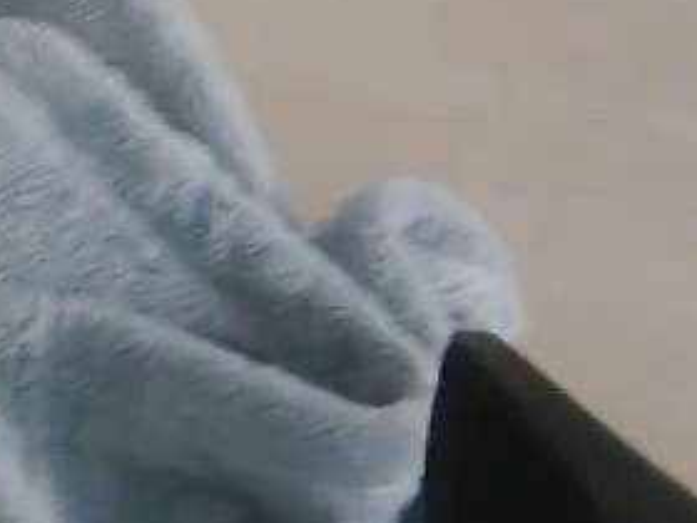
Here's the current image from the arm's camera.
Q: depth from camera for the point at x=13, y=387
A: 26.6 centimetres
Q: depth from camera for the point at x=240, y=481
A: 27.7 centimetres
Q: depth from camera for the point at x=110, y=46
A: 32.0 centimetres
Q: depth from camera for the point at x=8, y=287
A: 26.7 centimetres
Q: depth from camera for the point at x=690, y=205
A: 39.5 centimetres
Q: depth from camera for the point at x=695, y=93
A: 40.6 centimetres
